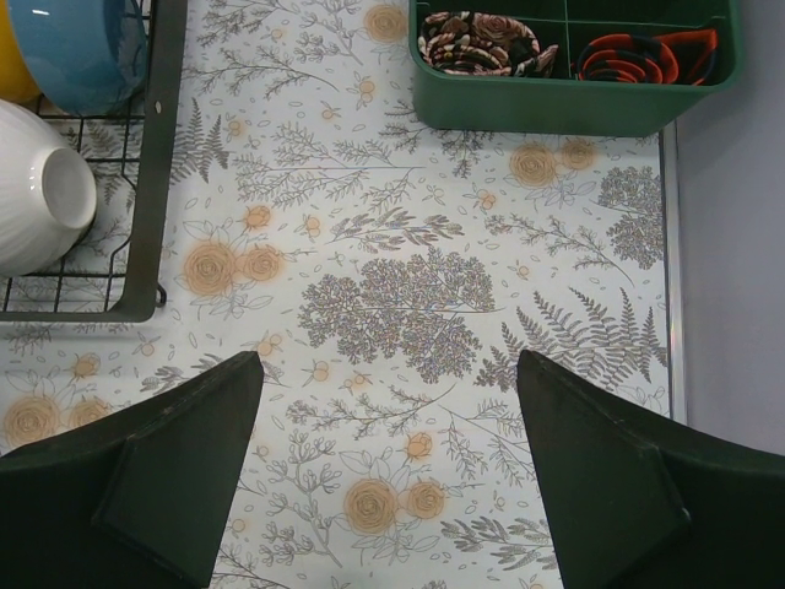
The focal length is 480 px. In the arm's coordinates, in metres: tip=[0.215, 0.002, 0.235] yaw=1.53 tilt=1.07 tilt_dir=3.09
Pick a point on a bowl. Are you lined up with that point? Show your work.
Bowl: pixel (82, 48)
Where the gripper would land if it went straight down: (382, 381)
Gap right in the image ≈ -0.198 m
Gap up in the image ≈ 0.208 m
Image right, in the arm's axes = (cos(yaw), sin(yaw)) = (cos(1.53), sin(1.53)) = (0.041, 0.999)
Image up, in the arm's axes = (-sin(yaw), cos(yaw)) = (-0.999, 0.041)
Move = gap right * image right + gap up * image up = -0.198 * (0.041, 0.999) + 0.208 * (-0.999, 0.041) = (-0.216, -0.189) m
Goal = tip + move = (0.215, 0.002) + (-0.216, -0.189) = (-0.001, -0.187) m
Distance to move = sqrt((-0.216)^2 + (-0.189)^2) = 0.287 m
Lined up (within 0.02 m)? 0.287 >= 0.02, so no
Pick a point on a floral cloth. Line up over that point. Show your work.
Floral cloth: pixel (470, 43)
Where the gripper would land if it went straight down: (382, 381)
Gap right in the image ≈ 0.065 m
Gap up in the image ≈ 0.255 m
Image right, in the arm's axes = (cos(yaw), sin(yaw)) = (cos(1.53), sin(1.53)) = (0.041, 0.999)
Image up, in the arm's axes = (-sin(yaw), cos(yaw)) = (-0.999, 0.041)
Move = gap right * image right + gap up * image up = 0.065 * (0.041, 0.999) + 0.255 * (-0.999, 0.041) = (-0.252, 0.075) m
Goal = tip + move = (0.215, 0.002) + (-0.252, 0.075) = (-0.037, 0.077) m
Distance to move = sqrt((-0.252)^2 + 0.075^2) = 0.263 m
Lined up before the move (within 0.02 m)? 0.263 >= 0.02, so no
